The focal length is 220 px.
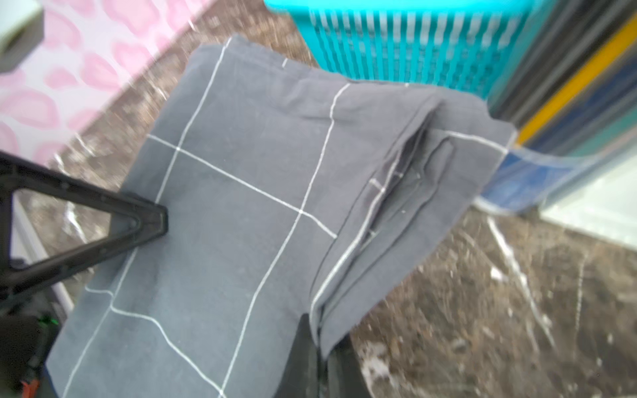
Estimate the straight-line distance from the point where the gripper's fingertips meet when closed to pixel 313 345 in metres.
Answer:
0.021

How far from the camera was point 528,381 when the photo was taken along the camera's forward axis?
0.142 meters

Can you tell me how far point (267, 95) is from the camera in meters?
0.151

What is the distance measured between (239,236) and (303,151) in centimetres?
6.1

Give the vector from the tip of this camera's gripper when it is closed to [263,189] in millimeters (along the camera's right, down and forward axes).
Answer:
(-32, -56, 40)

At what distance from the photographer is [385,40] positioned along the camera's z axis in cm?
18.9

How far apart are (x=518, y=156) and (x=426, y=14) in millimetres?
100

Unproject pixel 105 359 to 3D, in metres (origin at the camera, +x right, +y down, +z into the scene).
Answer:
(-0.129, 0.092, 0.137)

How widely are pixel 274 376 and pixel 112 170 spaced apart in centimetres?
36.5

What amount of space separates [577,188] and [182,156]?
252mm

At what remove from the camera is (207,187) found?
0.136 meters

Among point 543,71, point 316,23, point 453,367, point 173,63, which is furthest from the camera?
point 173,63

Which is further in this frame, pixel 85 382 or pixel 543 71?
pixel 85 382

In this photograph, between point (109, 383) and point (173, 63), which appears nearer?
point (109, 383)

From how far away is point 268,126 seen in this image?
5.66 inches

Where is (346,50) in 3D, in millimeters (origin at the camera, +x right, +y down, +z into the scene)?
(30, -135, 217)

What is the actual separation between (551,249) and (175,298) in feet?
0.859

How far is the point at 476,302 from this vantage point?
16.4 cm

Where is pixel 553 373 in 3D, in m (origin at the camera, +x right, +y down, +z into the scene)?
(0.151, 0.103, 0.141)

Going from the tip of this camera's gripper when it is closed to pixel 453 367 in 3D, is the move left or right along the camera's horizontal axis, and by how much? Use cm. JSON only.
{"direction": "right", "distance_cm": 9.4}

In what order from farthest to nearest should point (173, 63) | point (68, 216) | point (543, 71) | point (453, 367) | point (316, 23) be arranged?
point (173, 63)
point (68, 216)
point (316, 23)
point (453, 367)
point (543, 71)

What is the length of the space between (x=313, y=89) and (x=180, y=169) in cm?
9.7

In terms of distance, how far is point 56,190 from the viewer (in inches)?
3.78

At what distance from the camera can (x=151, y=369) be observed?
126 mm

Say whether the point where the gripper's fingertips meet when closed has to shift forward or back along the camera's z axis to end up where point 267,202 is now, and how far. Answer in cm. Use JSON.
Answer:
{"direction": "forward", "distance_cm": 3.9}

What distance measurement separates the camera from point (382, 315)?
17.5 cm

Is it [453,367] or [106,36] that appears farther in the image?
[106,36]
